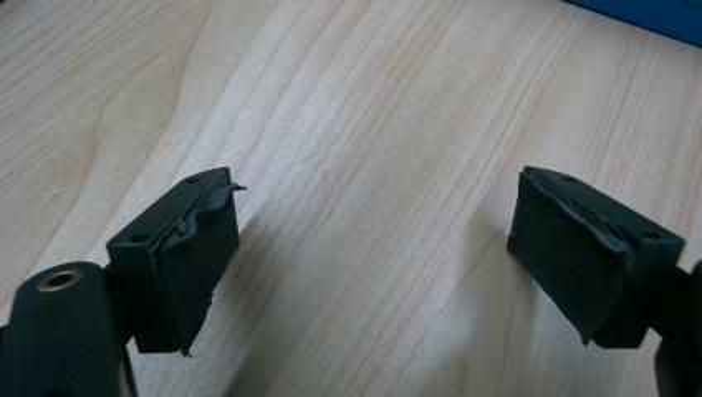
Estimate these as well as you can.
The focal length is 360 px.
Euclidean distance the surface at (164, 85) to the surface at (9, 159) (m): 0.052
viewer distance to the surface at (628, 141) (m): 0.116
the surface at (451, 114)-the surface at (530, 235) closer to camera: surface at (530, 235)
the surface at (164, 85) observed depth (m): 0.124
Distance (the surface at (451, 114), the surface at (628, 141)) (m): 0.058
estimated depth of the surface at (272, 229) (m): 0.103
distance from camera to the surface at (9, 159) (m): 0.112
